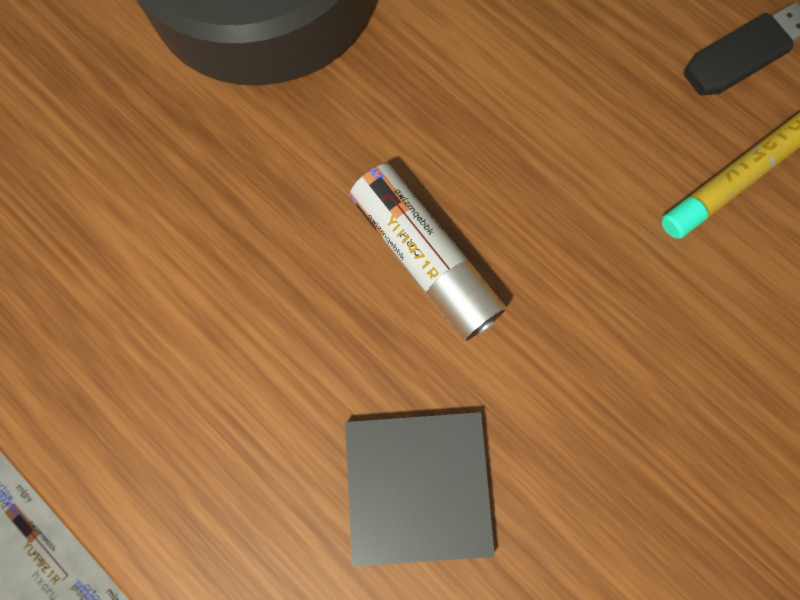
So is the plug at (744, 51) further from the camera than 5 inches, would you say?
Yep
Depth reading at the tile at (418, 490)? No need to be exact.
9 inches
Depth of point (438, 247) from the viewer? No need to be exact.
9 inches
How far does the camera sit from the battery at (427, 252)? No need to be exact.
9 inches
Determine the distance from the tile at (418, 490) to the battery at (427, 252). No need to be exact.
3 inches
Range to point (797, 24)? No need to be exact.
10 inches
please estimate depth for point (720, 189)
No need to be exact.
9 inches
